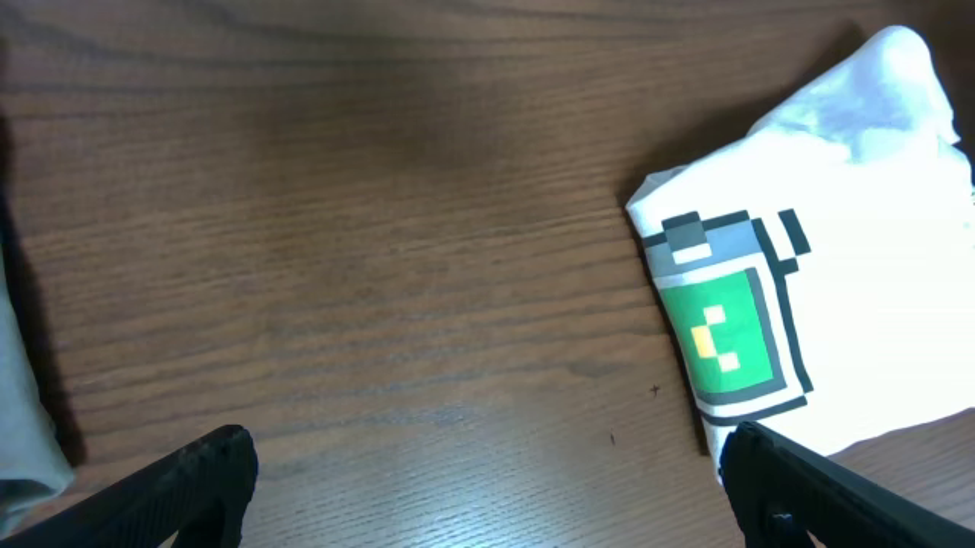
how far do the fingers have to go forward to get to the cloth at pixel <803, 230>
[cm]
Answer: 17.8
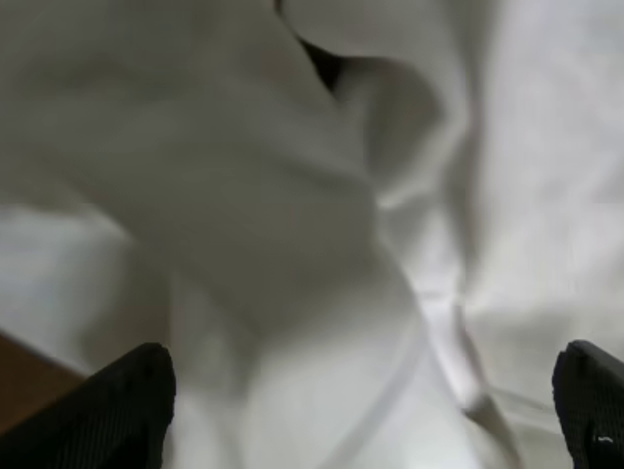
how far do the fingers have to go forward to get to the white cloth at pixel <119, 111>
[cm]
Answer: 5.8
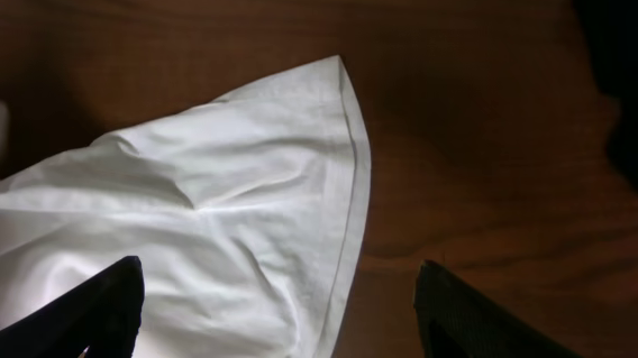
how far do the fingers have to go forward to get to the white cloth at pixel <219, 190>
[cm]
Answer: 18.6
